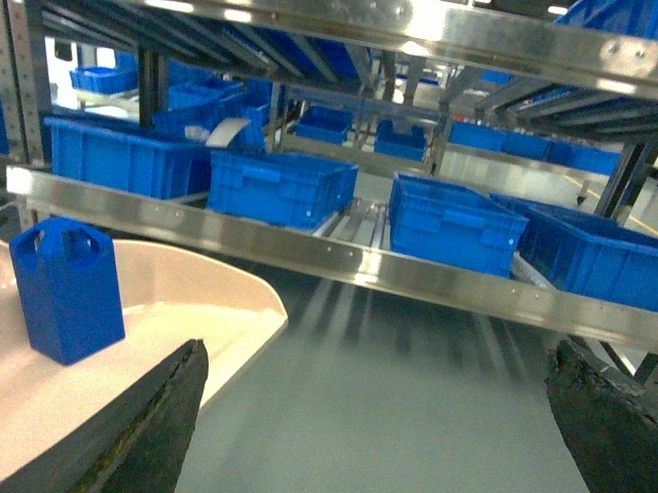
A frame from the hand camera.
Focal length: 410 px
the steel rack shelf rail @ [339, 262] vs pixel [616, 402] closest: pixel [616, 402]
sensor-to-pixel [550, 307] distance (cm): 100.7
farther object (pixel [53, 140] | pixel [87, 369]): pixel [53, 140]
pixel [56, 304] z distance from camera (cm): 24.5
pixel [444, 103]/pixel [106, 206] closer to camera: pixel [106, 206]
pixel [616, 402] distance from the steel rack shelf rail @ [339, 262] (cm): 95.5
